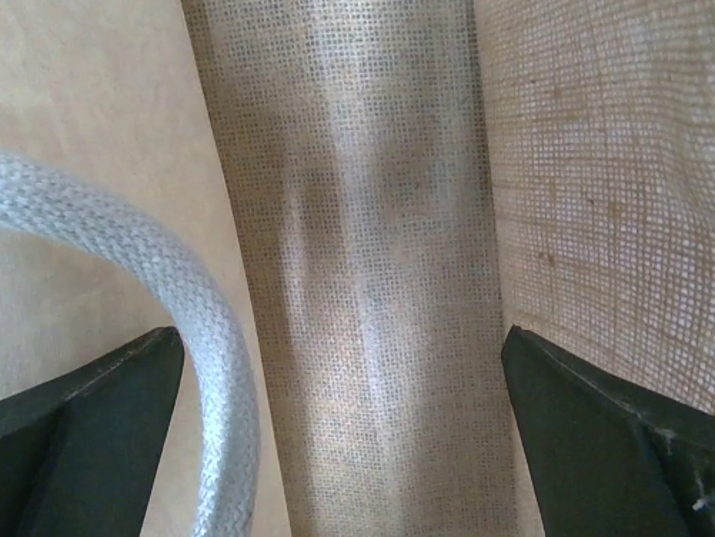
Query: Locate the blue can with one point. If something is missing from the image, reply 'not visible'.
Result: not visible
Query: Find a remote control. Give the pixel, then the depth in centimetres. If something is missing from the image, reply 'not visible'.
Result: not visible
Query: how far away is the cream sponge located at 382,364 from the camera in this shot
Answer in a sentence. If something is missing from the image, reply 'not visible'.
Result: not visible
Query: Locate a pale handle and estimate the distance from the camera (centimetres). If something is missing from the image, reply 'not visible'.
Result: 114,232, 12 cm
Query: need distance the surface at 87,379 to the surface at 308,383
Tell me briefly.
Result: Estimated: 15 cm.
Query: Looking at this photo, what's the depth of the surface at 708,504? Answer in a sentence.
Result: The camera is 7 cm from the surface at 708,504.
